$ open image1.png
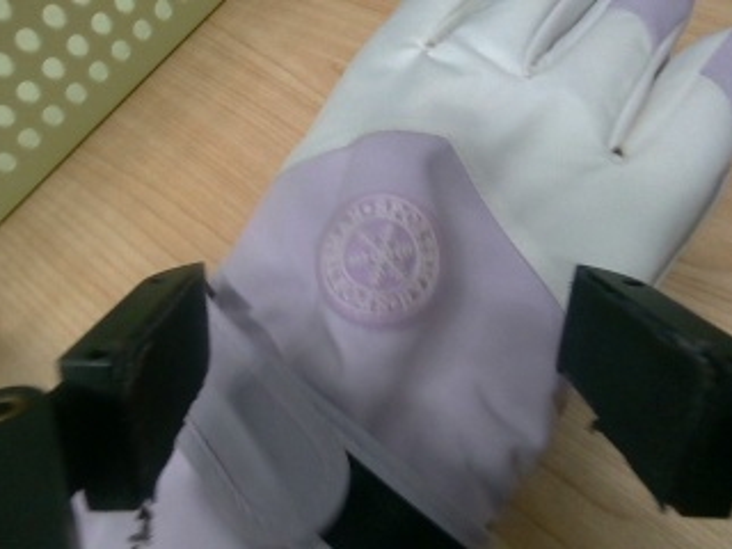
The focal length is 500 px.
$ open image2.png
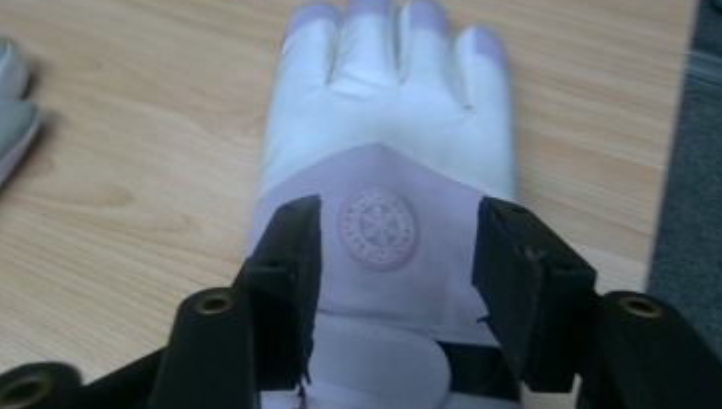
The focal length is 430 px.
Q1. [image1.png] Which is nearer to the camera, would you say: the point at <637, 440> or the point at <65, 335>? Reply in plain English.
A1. The point at <637, 440> is nearer the lens.

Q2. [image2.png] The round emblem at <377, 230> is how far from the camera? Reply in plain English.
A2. About 15.0 cm from the camera.

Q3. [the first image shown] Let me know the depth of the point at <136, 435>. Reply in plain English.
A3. Roughly 6.3 cm.

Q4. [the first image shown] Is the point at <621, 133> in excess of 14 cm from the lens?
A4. No

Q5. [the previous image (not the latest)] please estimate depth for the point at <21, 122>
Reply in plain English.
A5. 20.8 cm, roughly.

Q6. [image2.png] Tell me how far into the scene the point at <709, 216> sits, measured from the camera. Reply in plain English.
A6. 81.3 cm, roughly.

